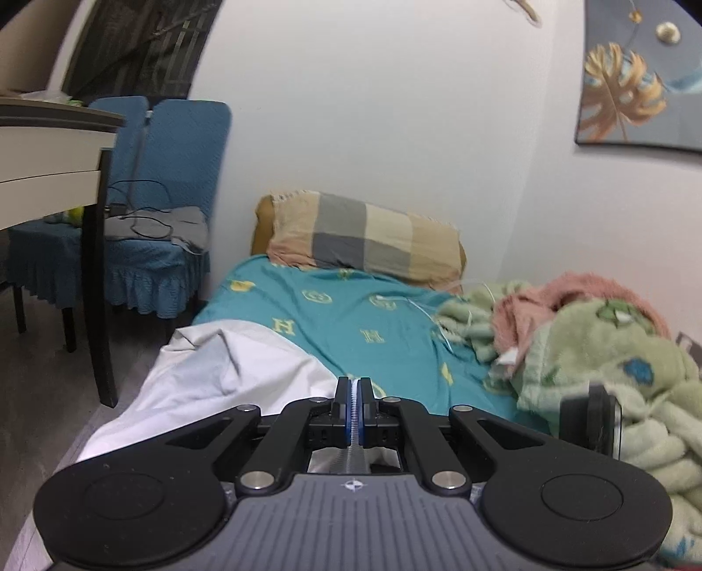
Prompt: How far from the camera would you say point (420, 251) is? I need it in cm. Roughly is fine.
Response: Roughly 113 cm from the viewpoint.

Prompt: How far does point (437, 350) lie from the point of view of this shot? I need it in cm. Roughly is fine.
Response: Approximately 68 cm.

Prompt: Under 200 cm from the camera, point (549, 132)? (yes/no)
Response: yes

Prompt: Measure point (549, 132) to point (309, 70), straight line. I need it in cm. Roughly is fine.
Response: Just about 108 cm.

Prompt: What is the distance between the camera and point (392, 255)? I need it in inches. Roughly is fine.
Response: Its depth is about 42 in.

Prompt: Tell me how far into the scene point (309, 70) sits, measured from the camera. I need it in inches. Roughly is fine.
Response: I'd estimate 41 in.

